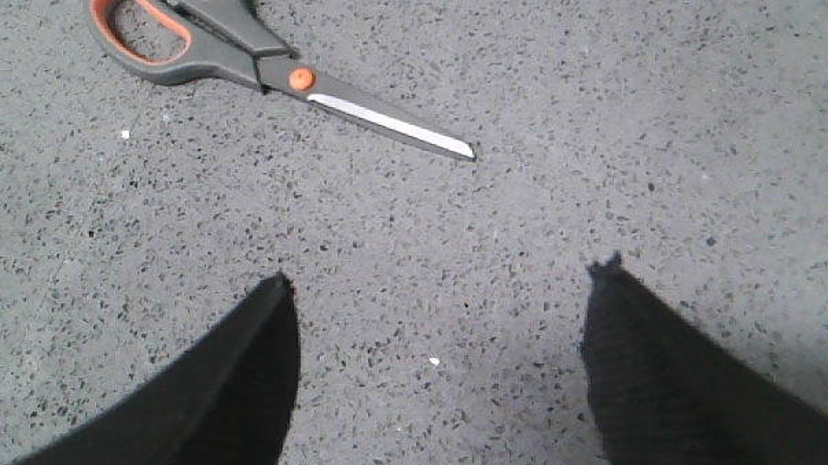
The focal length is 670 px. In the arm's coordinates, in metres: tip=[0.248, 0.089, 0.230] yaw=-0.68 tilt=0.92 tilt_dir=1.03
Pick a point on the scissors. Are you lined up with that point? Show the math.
Scissors: at (239, 50)
Spot straight below the gripper: (514, 425)
Gap right in the image ≈ -0.105 m
Gap up in the image ≈ 0.155 m
Image right, in the arm's axes = (cos(yaw), sin(yaw)) = (cos(-0.68), sin(-0.68)) = (0.778, -0.629)
Image up, in the arm's axes = (-sin(yaw), cos(yaw)) = (0.629, 0.778)
Move = gap right × image right + gap up × image up = -0.105 × (0.778, -0.629) + 0.155 × (0.629, 0.778) = (0.016, 0.187) m
Goal = tip + move = (0.248, 0.089) + (0.016, 0.187) = (0.264, 0.276) m
Distance to move = √(0.016² + 0.187²) = 0.188 m
Lined up (within 0.02 m)? 0.188 ≥ 0.02, so no
